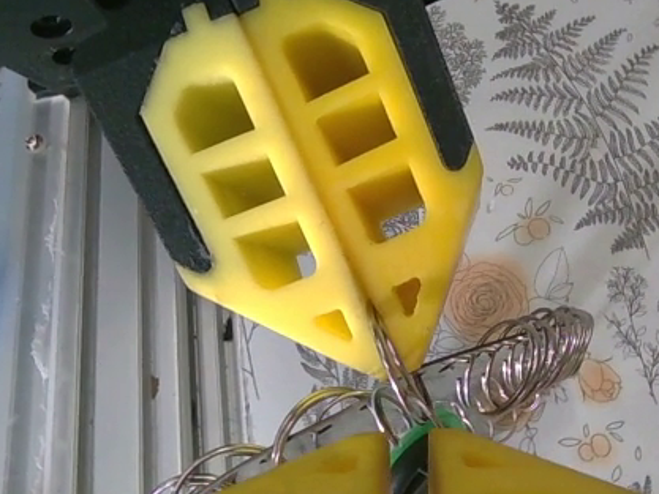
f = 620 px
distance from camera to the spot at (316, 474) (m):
0.077
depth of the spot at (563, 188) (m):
0.282
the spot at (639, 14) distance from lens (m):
0.308
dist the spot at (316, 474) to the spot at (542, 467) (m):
0.028
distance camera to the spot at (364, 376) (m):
0.270
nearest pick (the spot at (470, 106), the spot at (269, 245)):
spot at (269, 245)
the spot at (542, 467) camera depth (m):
0.074
